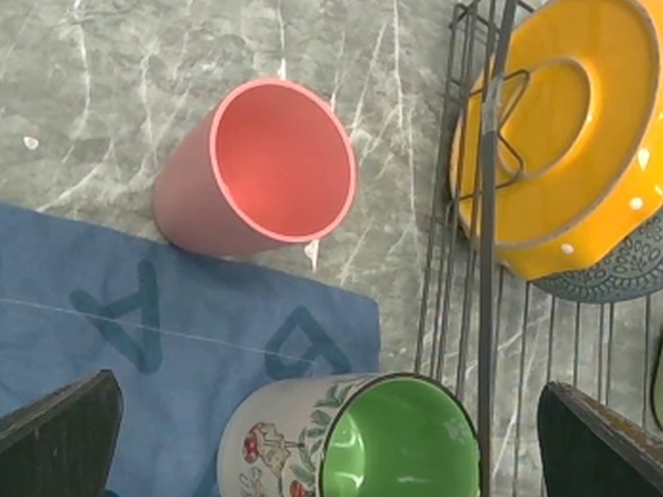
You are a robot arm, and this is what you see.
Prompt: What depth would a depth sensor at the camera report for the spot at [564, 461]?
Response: 12.4 cm

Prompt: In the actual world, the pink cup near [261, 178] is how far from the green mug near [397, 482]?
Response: 18.9 cm

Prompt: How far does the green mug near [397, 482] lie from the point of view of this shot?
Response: 42.0 cm

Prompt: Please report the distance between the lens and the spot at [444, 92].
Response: 57.6 cm

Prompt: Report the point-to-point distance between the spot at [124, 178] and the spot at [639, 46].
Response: 29.9 cm

